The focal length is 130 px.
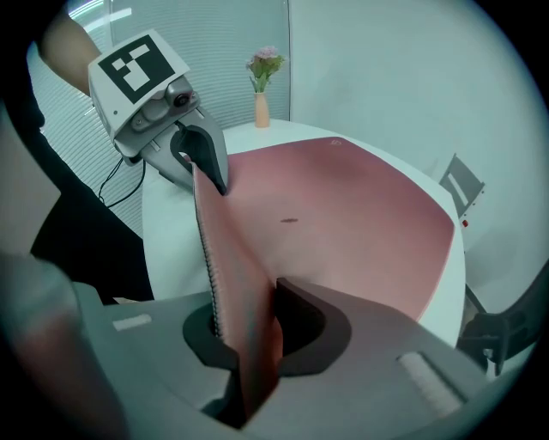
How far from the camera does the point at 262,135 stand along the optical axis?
38.9 centimetres

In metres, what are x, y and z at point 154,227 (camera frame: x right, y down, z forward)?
(-0.190, 0.017, 0.164)

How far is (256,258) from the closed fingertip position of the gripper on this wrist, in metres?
0.028

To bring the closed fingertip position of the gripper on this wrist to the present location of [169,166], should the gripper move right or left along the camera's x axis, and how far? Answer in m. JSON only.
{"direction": "left", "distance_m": 0.104}

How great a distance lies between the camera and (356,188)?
0.631ft

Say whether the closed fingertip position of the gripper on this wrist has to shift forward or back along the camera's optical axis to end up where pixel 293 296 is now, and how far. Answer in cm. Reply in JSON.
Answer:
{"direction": "back", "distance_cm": 2.5}

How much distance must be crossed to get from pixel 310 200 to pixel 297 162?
10.9 centimetres

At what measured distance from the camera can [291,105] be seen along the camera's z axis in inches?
36.51

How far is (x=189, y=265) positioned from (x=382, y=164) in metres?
0.417

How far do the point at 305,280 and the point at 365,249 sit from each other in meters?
0.077

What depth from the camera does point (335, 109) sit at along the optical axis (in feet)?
2.476

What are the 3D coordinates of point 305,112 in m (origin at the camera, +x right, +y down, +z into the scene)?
(0.268, -0.877, 0.899)

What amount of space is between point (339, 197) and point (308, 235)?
0.279 ft

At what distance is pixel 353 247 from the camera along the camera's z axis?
0.427 ft

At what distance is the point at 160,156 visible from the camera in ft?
0.339

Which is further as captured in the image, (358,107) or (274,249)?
(358,107)

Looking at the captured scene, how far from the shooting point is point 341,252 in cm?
12.9

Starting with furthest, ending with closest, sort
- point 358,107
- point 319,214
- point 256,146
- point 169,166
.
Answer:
1. point 358,107
2. point 256,146
3. point 319,214
4. point 169,166

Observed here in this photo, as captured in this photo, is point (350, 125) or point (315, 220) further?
point (350, 125)

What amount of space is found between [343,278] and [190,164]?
0.204 metres

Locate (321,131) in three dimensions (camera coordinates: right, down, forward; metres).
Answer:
(0.173, -0.314, 0.410)

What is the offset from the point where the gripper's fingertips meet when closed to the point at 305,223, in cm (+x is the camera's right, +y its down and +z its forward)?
(4.6, -4.6, 4.8)

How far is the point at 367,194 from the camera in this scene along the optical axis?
0.182 m

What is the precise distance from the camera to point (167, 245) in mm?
144

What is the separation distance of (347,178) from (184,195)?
0.298 metres

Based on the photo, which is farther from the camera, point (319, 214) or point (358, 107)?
point (358, 107)

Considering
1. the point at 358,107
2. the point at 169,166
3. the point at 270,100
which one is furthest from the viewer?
the point at 270,100
